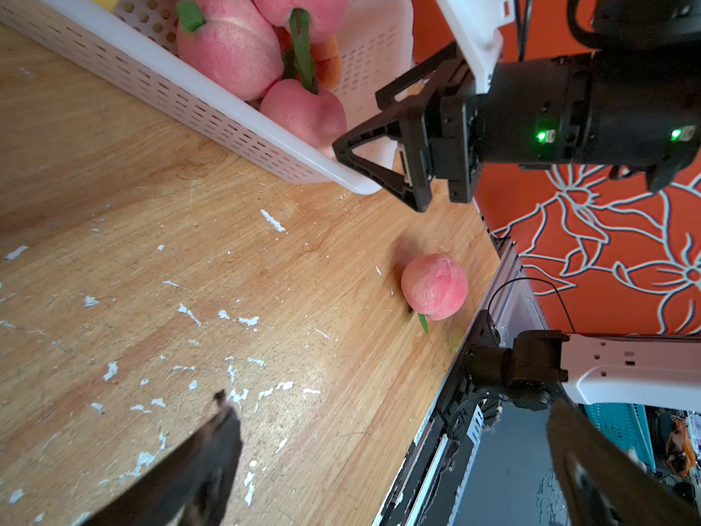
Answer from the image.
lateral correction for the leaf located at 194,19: left
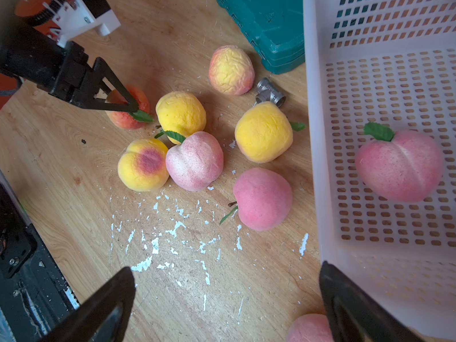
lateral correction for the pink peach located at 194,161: left
